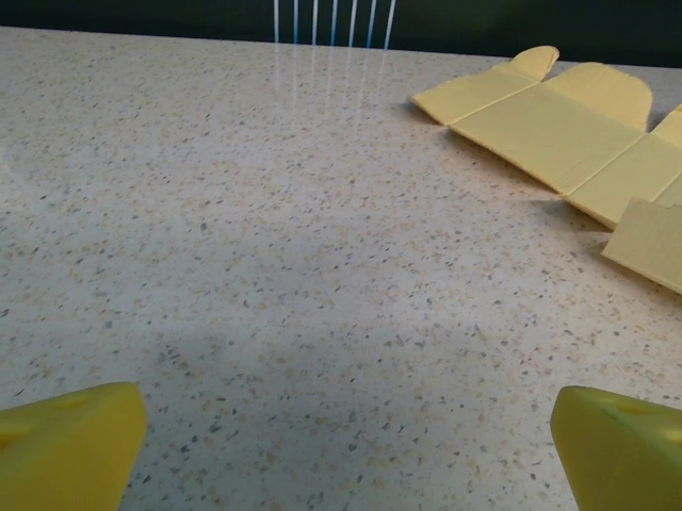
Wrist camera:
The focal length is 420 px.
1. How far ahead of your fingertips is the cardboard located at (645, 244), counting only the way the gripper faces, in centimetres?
13.5 cm
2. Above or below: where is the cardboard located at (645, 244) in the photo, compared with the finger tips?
above
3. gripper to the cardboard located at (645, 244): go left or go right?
right
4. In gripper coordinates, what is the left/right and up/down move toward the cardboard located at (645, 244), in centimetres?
16.0 cm to the right, 2.2 cm down
